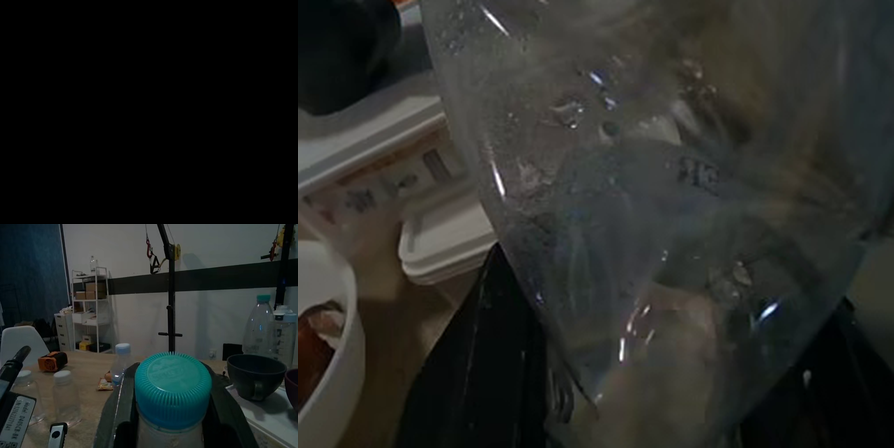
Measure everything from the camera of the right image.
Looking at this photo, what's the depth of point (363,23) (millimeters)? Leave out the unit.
305
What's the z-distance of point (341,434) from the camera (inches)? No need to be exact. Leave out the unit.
12
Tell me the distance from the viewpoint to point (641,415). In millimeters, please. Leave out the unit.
73
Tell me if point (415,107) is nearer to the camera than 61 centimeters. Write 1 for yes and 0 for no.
1
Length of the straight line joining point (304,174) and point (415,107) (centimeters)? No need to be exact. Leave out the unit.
6
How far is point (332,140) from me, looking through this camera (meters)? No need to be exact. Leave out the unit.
0.32
